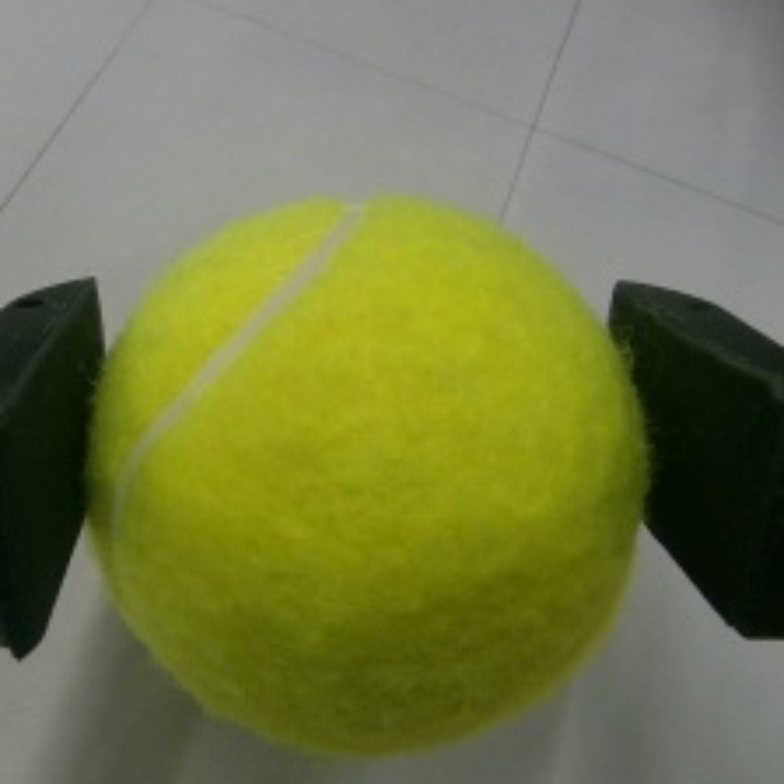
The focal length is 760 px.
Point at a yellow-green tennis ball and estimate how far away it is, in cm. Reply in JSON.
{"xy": [369, 460], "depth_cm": 7.7}
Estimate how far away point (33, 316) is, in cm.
9.6
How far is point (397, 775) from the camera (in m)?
0.115
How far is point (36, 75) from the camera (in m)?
0.163
